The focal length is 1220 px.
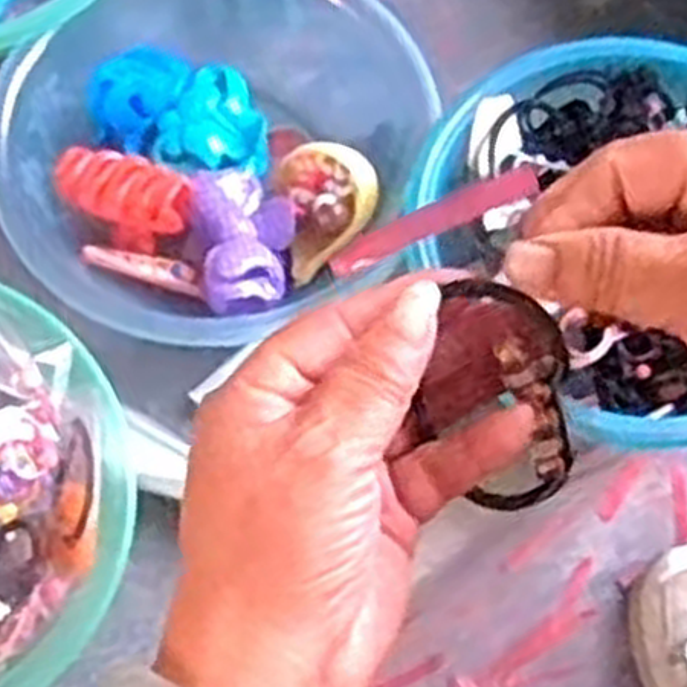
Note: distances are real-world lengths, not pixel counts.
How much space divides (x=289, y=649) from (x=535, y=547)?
1.799 feet

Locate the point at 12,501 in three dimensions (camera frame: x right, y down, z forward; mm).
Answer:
(-155, 74, 560)

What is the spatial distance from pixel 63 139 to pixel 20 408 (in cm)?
19.3

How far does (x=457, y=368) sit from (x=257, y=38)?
0.420 meters

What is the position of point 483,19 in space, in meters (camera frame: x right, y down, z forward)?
(0.087, -0.205, 0.787)

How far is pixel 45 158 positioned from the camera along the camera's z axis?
2.257 ft

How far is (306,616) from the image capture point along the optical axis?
303mm

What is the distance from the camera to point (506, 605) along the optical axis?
81.3 centimetres

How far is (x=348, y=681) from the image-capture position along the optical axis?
0.324 metres

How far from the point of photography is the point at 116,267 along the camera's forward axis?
66.8 centimetres

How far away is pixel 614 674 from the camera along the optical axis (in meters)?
0.800

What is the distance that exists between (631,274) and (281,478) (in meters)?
0.103

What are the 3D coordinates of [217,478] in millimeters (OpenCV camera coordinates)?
(-33, 35, 316)

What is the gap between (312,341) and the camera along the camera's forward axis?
0.339 metres

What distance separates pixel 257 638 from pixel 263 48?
0.497 m

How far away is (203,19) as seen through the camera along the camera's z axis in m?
0.726

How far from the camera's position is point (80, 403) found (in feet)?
1.938
